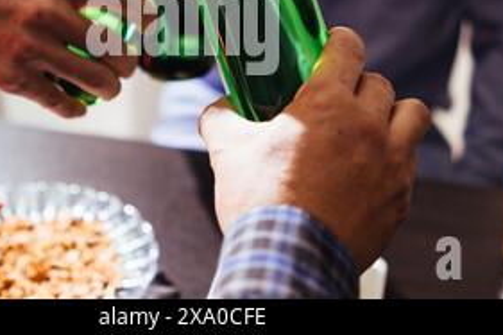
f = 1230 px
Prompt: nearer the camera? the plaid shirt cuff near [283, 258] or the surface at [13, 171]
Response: plaid shirt cuff near [283, 258]

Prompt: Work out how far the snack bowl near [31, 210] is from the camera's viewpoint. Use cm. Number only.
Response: 100.7

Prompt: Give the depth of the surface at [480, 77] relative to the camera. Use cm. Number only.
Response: 142.2

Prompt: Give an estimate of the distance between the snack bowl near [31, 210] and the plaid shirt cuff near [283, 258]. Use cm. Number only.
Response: 37.5

